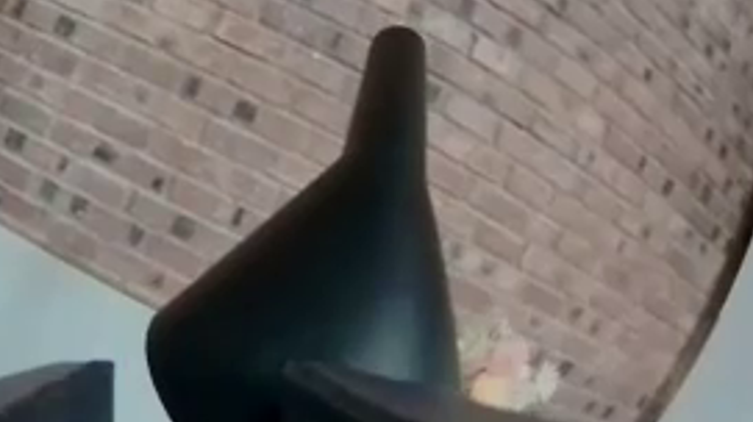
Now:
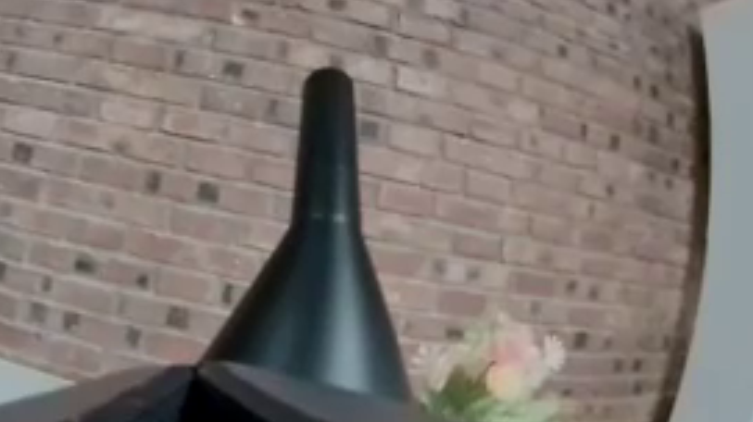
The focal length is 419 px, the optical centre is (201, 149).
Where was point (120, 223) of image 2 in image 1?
[149, 121]
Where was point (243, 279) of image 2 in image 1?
[259, 207]
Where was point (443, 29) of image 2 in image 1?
[536, 10]
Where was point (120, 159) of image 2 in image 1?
[163, 55]
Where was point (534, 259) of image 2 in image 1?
[550, 275]
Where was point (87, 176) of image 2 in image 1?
[126, 65]
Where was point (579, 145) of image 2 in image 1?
[632, 177]
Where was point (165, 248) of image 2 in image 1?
[187, 157]
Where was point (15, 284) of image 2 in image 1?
[32, 158]
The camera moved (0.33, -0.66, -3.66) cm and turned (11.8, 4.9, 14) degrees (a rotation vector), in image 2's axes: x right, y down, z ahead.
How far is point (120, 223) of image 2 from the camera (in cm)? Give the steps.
Match in image 1: (149, 121)
Lens distortion: small
With the camera's turn undone = (149, 121) rotated by (-11.8, -4.9, -14) degrees = (117, 225)
Parallax in x = 117 - 120 = -3 px, too small to triangulate
Depth ≈ 75.7 cm
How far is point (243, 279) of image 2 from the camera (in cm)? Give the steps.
Match in image 1: (259, 207)
Lens distortion: small
With the camera's turn undone = (259, 207) rotated by (-11.8, -4.9, -14) degrees = (248, 285)
Parallax in y = 285 - 279 = 6 px, too small to triangulate
Depth ≈ 74.6 cm
